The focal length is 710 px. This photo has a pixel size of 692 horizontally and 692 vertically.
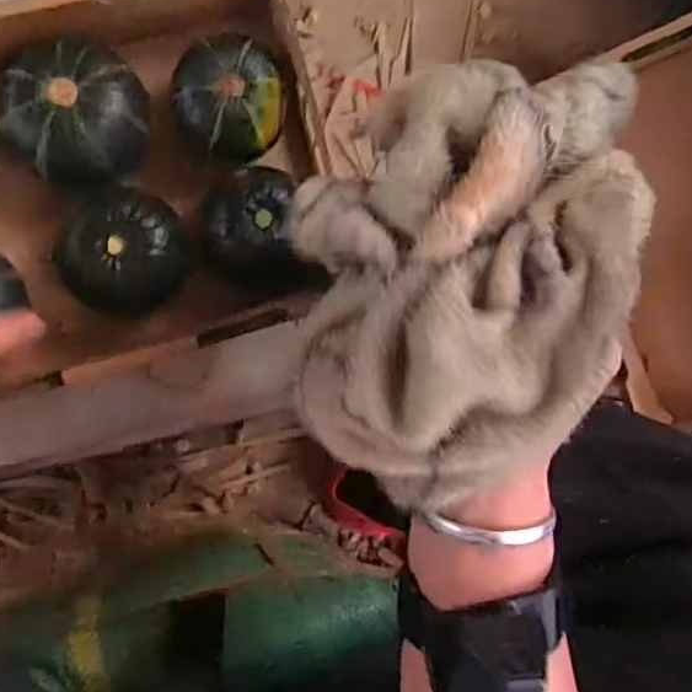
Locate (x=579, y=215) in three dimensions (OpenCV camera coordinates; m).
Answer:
(0.079, -0.044, 0.238)

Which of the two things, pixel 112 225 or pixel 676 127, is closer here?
pixel 112 225

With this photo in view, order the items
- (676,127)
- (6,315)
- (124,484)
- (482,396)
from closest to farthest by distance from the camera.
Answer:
1. (482,396)
2. (6,315)
3. (124,484)
4. (676,127)

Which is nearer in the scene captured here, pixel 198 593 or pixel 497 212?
pixel 497 212

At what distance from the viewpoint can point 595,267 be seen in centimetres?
23.1

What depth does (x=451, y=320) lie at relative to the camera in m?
0.224

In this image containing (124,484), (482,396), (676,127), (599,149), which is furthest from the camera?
(676,127)

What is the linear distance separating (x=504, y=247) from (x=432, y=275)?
0.028 m

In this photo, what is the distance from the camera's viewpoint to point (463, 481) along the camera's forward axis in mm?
260

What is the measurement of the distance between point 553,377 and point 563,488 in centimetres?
63.7

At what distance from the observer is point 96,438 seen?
504mm

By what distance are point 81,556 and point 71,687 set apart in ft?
0.597

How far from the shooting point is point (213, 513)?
0.611 metres

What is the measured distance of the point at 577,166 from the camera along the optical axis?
10.27 inches

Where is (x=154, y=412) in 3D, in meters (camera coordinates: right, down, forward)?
(-0.138, 0.048, 0.505)

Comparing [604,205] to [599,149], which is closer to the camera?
[604,205]

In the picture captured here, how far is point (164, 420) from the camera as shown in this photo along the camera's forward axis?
1.659 ft

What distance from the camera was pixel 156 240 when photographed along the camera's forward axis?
44.4 cm

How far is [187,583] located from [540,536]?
27.8 cm

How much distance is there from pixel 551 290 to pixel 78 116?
32.7 centimetres

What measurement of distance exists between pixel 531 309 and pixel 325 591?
291mm

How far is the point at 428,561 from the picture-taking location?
0.292 m

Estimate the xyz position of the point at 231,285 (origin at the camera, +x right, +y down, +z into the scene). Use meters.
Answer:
(-0.078, -0.041, 0.481)
